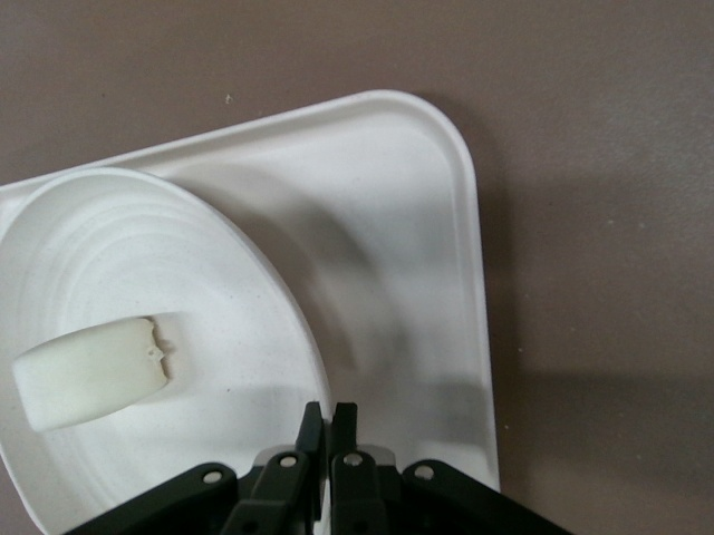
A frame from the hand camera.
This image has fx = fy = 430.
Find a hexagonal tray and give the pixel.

No hexagonal tray visible.

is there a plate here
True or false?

True.

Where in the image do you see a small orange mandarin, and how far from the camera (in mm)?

Small orange mandarin not found.

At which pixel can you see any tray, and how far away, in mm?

(413, 223), 155 millimeters

